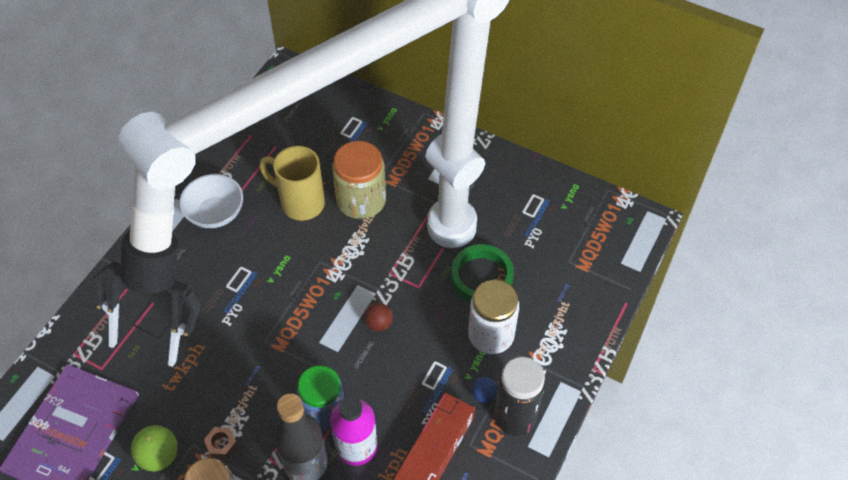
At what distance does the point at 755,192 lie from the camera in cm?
245.4

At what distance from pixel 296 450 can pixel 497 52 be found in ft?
2.252

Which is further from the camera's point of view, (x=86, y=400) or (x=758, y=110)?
(x=758, y=110)

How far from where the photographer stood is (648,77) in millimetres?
1442

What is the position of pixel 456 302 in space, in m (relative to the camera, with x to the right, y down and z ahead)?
(0.050, 0.096, 1.545)

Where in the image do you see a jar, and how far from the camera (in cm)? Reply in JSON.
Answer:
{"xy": [320, 393], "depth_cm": 135.9}

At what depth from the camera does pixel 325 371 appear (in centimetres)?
137.7

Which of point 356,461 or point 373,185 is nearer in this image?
point 356,461

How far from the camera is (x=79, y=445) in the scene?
1408 mm

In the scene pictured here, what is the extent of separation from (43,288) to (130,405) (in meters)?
0.976

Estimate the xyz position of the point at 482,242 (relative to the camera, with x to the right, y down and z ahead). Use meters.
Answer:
(0.093, 0.004, 1.605)

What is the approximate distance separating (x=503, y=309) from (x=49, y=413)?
0.662 meters

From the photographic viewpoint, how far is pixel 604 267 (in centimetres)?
158.0

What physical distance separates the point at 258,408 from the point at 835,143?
1.745 metres

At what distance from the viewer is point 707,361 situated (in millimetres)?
2208

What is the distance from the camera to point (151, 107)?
2.594m

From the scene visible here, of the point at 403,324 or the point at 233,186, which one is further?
the point at 233,186

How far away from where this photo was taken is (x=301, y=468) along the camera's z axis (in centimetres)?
130.0
